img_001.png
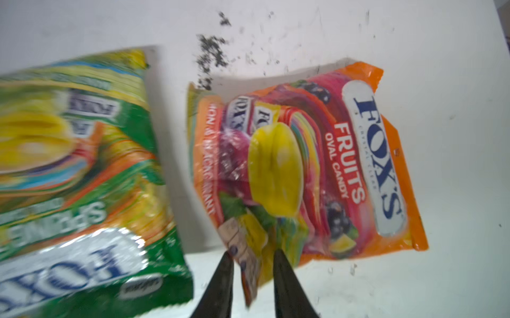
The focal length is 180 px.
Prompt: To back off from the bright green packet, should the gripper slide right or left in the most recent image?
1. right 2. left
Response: 1

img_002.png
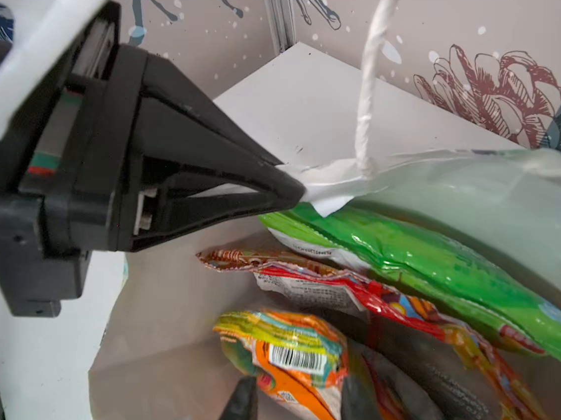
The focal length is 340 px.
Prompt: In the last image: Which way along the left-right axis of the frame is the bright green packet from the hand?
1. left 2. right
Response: 2

